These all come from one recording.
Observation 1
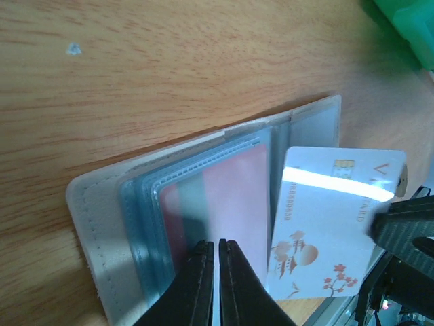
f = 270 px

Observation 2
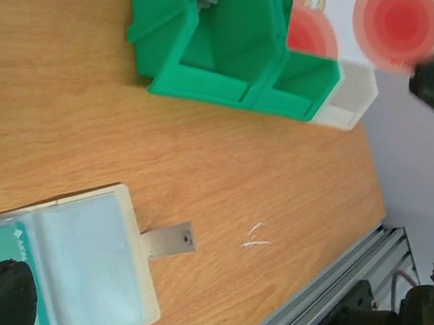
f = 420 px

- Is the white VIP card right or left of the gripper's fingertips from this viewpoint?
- Right
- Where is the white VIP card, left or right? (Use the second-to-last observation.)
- Right
